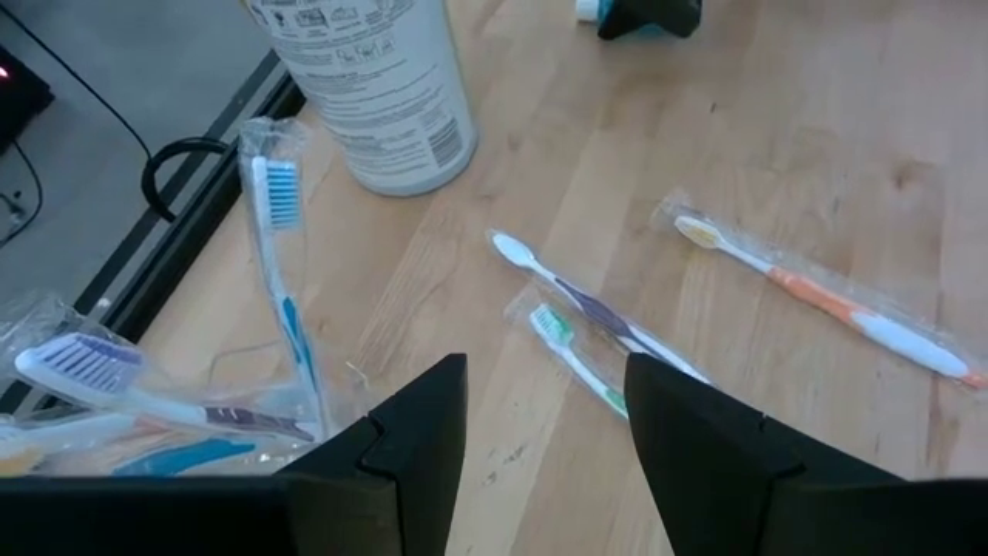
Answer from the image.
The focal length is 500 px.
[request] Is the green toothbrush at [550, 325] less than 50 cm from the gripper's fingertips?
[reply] yes
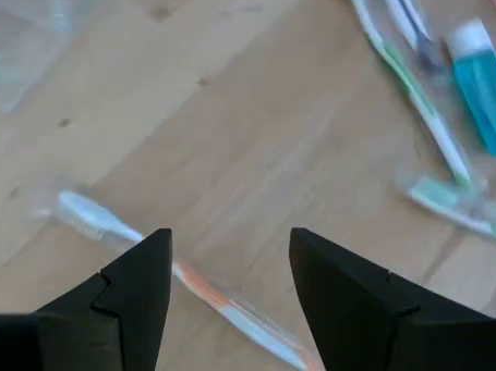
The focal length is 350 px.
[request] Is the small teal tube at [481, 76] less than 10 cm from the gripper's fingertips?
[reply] no
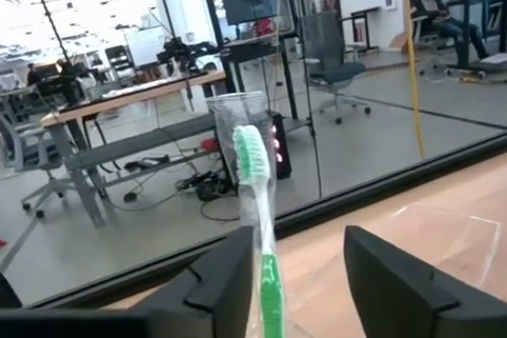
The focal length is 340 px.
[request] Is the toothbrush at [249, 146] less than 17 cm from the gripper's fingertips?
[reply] yes
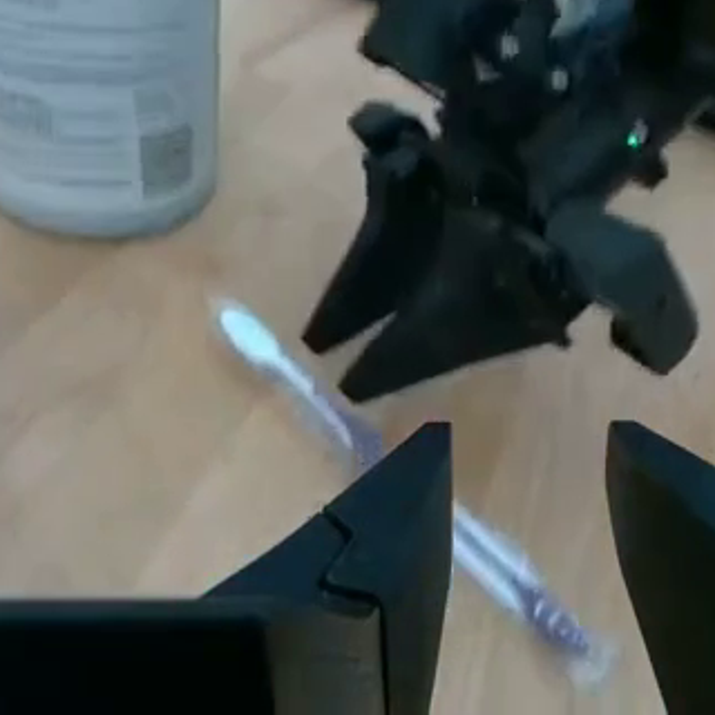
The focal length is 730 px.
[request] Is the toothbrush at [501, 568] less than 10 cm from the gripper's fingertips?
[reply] no
